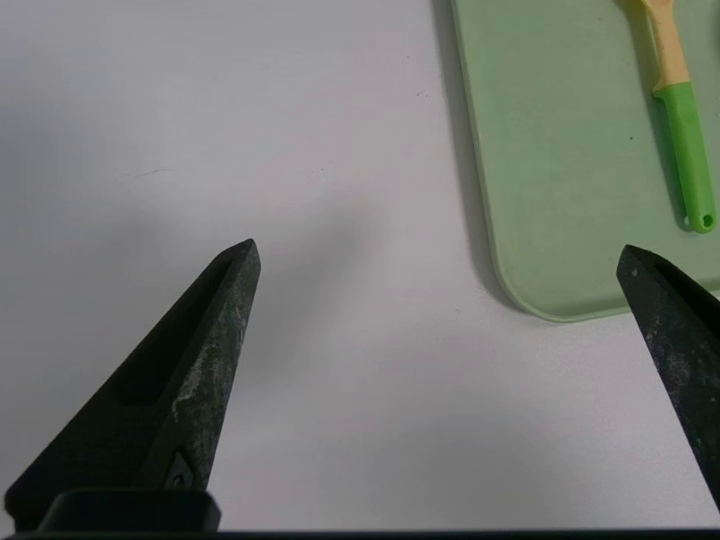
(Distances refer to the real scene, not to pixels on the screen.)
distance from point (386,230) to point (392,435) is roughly 3.7 inches
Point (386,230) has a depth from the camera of 8.8 inches.
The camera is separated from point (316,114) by 8.9 inches.
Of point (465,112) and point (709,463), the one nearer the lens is point (709,463).
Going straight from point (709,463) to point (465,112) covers 7.4 inches.
